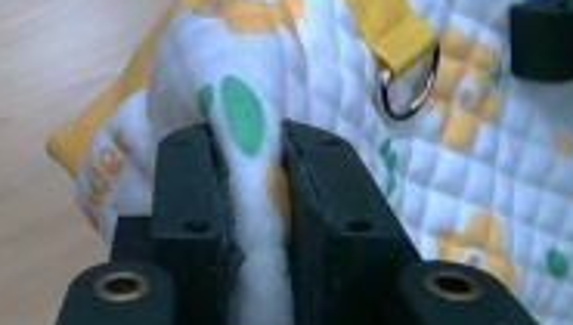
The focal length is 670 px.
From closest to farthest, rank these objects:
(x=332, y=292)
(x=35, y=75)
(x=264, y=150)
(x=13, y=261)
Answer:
1. (x=332, y=292)
2. (x=264, y=150)
3. (x=13, y=261)
4. (x=35, y=75)

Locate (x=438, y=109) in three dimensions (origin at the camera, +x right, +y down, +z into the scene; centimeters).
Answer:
(3.8, -1.4, 18.0)

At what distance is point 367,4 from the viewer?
0.169 m

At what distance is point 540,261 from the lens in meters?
0.201

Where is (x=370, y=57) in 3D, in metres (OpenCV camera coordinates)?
(0.019, -0.026, 0.167)

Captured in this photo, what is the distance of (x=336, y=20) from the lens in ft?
0.543

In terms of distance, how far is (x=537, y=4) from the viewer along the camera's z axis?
179 mm

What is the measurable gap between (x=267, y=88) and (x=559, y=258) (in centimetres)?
12.7

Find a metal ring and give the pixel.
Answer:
(407, 88)

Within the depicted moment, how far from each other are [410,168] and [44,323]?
181 millimetres

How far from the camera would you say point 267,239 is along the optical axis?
0.094 meters

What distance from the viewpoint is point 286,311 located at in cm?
9.3

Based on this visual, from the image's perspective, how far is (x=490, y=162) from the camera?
0.622 ft

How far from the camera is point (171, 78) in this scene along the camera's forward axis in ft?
0.402

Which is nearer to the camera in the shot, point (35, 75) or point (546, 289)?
point (546, 289)

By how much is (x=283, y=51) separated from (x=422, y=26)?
0.056 metres

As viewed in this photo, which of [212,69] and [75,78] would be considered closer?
[212,69]

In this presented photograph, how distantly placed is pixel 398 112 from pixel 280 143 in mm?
72

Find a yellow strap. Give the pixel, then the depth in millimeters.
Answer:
(373,4), 170 millimeters
